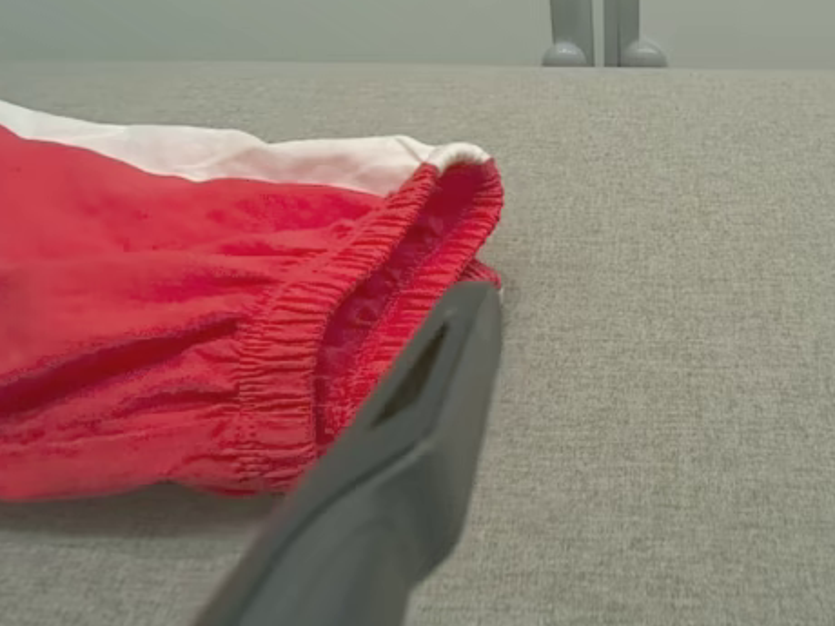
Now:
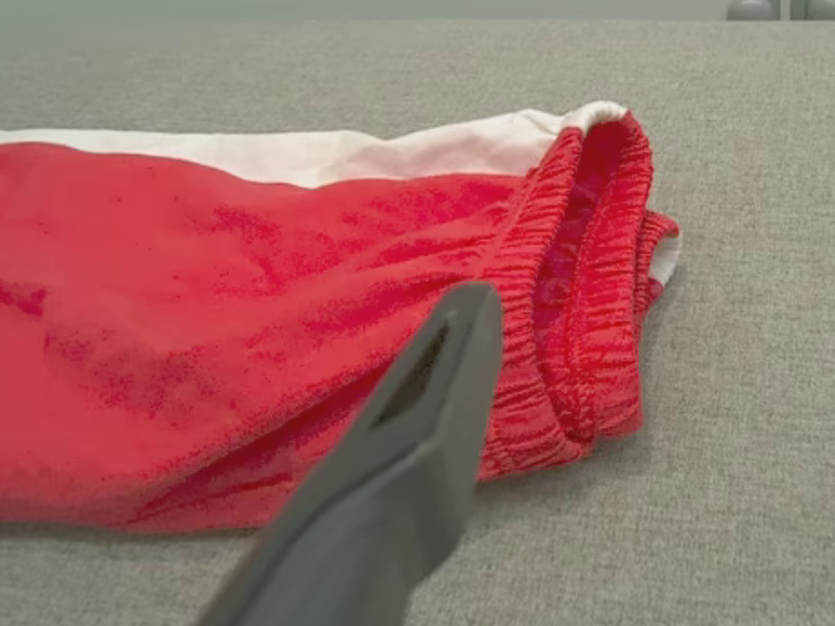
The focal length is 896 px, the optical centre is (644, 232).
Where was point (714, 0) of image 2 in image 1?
[524, 48]
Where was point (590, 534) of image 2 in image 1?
hidden
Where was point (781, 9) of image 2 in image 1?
[595, 58]
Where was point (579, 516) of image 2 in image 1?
hidden
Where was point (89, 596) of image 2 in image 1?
out of view
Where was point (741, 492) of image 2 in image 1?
[492, 503]
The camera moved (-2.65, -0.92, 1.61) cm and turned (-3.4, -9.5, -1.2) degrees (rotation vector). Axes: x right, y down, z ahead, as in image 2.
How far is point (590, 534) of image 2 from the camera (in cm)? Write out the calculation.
In image 1: hidden, so can't triangulate
Estimated depth ≈ 22.5 cm
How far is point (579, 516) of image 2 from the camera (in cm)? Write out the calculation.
In image 1: hidden, so can't triangulate
Estimated depth ≈ 22.9 cm
